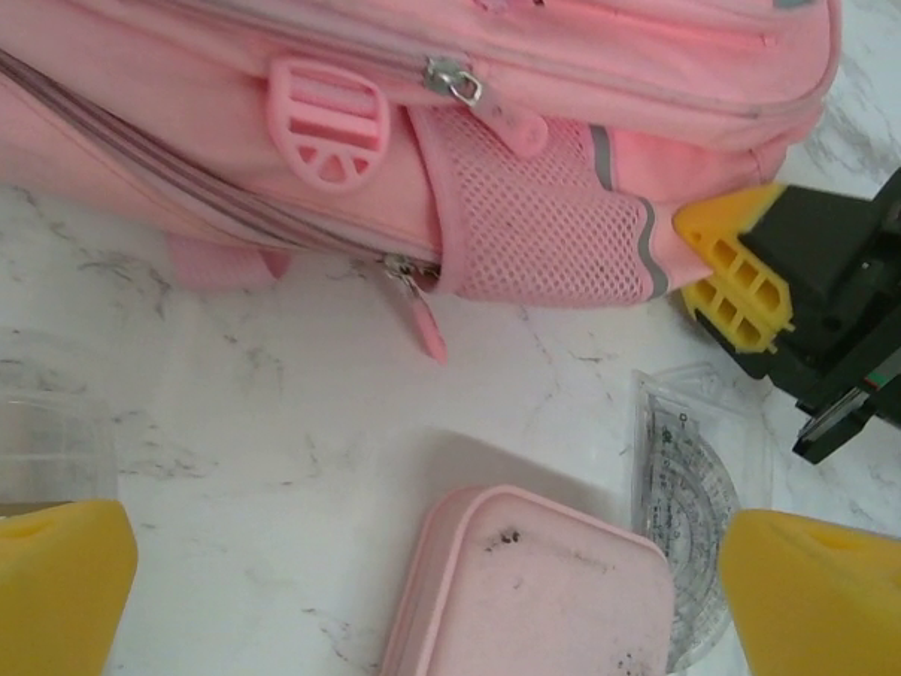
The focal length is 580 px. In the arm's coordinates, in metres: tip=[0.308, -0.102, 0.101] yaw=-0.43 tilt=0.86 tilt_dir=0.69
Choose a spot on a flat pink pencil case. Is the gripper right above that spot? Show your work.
Flat pink pencil case: pixel (536, 618)
Spot straight below the gripper: (290, 519)
Gap right in the image ≈ 0.067 m
Gap up in the image ≈ -0.028 m
Image right, in the arm's axes = (cos(yaw), sin(yaw)) = (cos(-0.43), sin(-0.43)) = (0.909, -0.417)
Image up, in the arm's axes = (-sin(yaw), cos(yaw)) = (0.417, 0.909)
Move = gap right × image right + gap up × image up = 0.067 × (0.909, -0.417) + (-0.028) × (0.417, 0.909) = (0.049, -0.053) m
New position = tip + move = (0.308, -0.102) + (0.049, -0.053) = (0.357, -0.155) m
Distance to move = √(0.049² + (-0.053)²) = 0.072 m
Lined up (within 0.02 m)? 0.072 ≥ 0.02, so no
